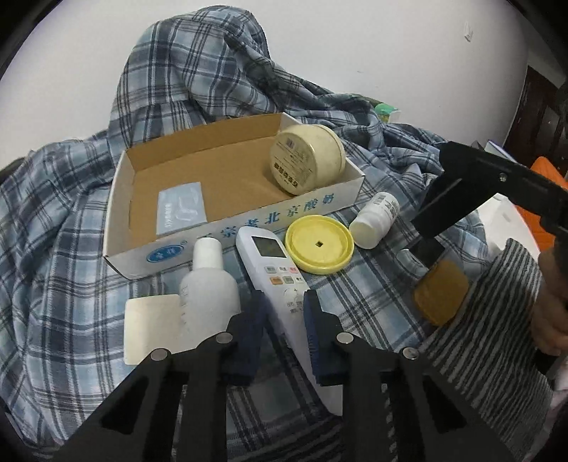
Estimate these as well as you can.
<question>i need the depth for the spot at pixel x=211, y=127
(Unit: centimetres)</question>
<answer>I'd say 25.6 cm.</answer>
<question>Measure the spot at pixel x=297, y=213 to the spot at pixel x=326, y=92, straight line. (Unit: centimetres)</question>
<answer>It comes to 25.6 cm.</answer>
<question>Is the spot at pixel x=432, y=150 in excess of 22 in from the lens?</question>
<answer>no</answer>
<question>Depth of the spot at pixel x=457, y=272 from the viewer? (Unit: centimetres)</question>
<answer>Approximately 15.3 cm.</answer>
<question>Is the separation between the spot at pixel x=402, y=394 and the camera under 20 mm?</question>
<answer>no</answer>
